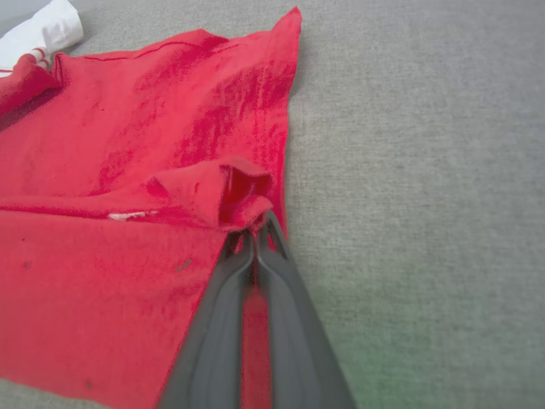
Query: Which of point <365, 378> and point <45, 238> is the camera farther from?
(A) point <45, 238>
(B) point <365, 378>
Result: (A) point <45, 238>
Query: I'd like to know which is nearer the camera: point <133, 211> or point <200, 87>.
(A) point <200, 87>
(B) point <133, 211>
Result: (B) point <133, 211>
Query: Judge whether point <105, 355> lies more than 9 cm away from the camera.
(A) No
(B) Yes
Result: (B) Yes
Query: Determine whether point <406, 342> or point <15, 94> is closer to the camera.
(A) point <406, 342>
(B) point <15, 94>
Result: (A) point <406, 342>
